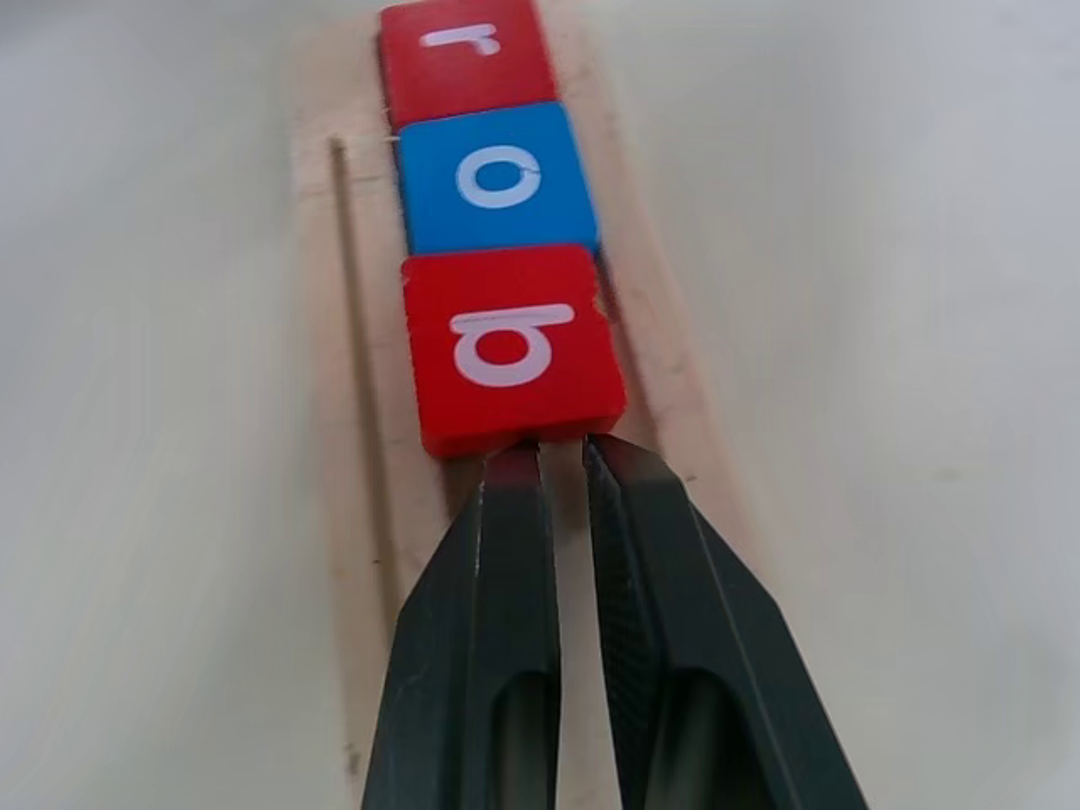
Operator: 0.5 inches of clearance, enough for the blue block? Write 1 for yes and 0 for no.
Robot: 0
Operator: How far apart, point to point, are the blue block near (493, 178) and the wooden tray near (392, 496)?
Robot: 2.2 inches.
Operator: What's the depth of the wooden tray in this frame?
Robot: 4.0 inches.
